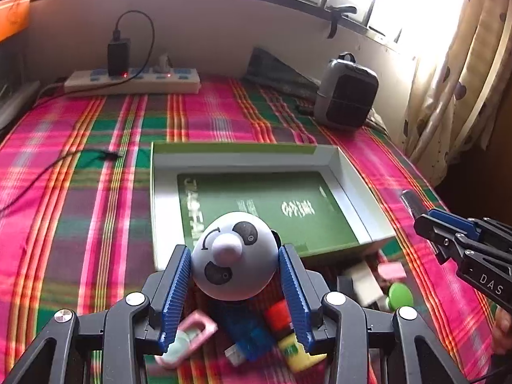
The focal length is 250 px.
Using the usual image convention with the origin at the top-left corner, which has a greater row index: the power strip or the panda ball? The panda ball
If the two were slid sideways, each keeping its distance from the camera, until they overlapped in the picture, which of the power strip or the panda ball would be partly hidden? The power strip
